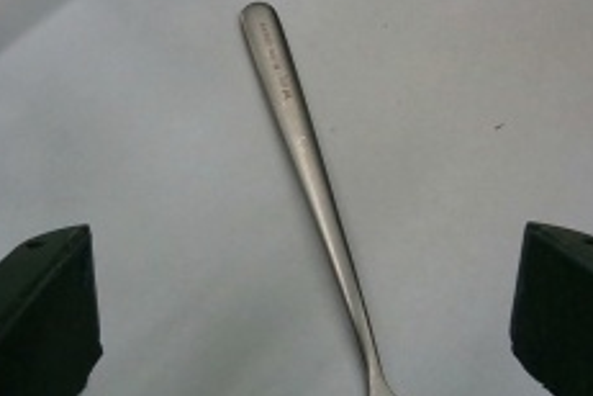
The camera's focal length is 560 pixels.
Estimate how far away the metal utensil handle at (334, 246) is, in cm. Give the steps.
Physical span ~ 12.9 cm
Endpoints: (254, 3), (379, 381)
Apparent span = sqrt((379 - 254)**2 + (381 - 3)**2) = 398 px
Depth = focal length * physical span / apparent span = 560 * 12.9 / 398 = 18.2 cm
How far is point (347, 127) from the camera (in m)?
0.180
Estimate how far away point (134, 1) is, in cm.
18.8
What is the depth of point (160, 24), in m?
0.186
